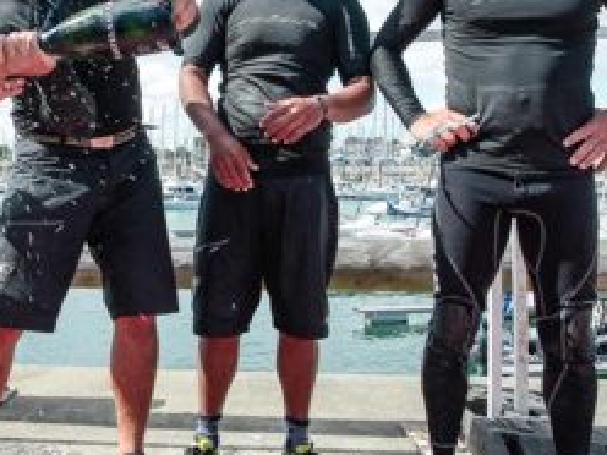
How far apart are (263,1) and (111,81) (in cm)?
67

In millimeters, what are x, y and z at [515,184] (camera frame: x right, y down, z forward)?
(610, -135, 2613)

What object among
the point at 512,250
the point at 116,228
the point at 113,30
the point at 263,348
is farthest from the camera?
the point at 263,348

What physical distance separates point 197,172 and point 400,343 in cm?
1628

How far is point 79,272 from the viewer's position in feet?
11.2

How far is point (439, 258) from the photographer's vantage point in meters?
2.77

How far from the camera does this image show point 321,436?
353 cm

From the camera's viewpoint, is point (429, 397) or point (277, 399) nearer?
point (429, 397)

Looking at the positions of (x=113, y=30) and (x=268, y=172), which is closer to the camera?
(x=113, y=30)

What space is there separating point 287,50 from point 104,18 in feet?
2.66

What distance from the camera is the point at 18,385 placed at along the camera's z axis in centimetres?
391

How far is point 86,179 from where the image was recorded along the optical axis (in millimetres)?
2478

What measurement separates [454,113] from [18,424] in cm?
215

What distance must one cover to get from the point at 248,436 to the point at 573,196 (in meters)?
1.57

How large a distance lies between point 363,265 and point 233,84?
1072 mm

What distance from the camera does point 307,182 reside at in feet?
9.16

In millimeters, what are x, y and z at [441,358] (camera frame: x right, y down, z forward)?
(407, 394, 2732)

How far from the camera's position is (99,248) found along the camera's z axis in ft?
8.55

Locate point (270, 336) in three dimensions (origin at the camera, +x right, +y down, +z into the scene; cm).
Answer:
(-72, 219, 1731)

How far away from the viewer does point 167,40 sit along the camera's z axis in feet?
7.35

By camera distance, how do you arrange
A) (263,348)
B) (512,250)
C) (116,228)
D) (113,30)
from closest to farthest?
(113,30) → (116,228) → (512,250) → (263,348)

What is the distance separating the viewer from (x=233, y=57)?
2869 millimetres

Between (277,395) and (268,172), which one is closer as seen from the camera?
(268,172)
